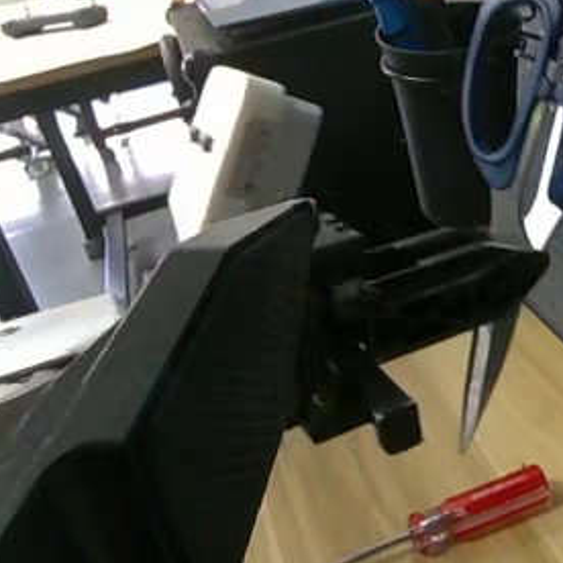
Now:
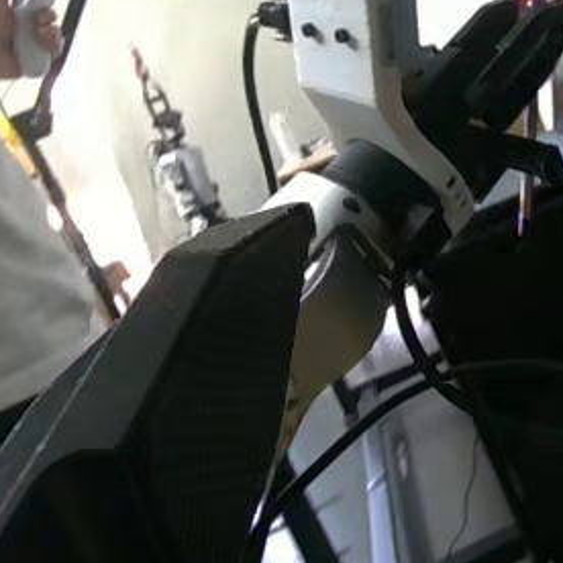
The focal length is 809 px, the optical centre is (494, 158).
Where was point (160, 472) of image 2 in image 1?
on the gripper
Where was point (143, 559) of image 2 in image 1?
on the gripper
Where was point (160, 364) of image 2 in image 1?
on the gripper
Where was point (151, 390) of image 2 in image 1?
on the gripper
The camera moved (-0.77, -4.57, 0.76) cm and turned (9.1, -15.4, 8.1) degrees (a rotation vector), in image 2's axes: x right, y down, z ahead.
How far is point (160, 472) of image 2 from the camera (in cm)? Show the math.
In image 1: it moves with the camera, so can't triangulate
Estimated depth ≈ 6.5 cm
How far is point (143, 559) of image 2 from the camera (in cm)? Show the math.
In image 1: it moves with the camera, so can't triangulate
Estimated depth ≈ 6.5 cm
